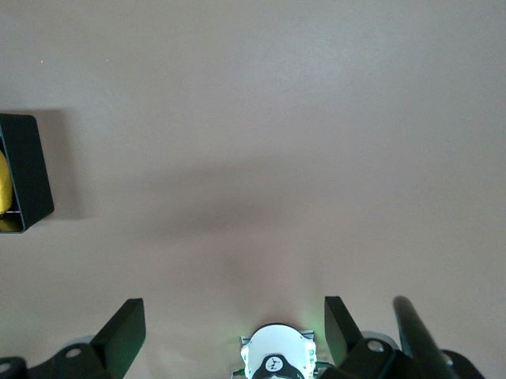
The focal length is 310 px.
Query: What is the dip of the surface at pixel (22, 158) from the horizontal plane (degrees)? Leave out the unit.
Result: 85
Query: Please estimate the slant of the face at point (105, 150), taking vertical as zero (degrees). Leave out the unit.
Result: 90
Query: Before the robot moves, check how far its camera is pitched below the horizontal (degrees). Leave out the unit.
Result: 73
